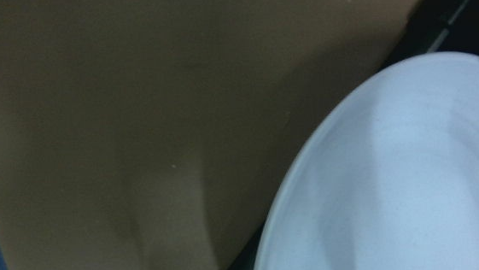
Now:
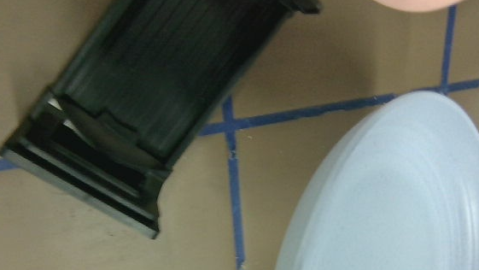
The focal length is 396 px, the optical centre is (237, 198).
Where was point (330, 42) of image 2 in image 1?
out of view
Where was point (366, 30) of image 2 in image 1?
out of view
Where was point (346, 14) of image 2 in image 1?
out of view
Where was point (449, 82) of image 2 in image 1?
out of view
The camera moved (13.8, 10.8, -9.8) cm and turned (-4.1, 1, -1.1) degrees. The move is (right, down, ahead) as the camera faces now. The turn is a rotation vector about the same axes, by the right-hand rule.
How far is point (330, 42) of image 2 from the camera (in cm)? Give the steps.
Match in image 1: out of view, so can't triangulate
Depth by eye ≈ 36.2 cm
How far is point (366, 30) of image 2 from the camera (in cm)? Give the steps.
Match in image 1: out of view, so can't triangulate
Depth by eye ≈ 37.0 cm
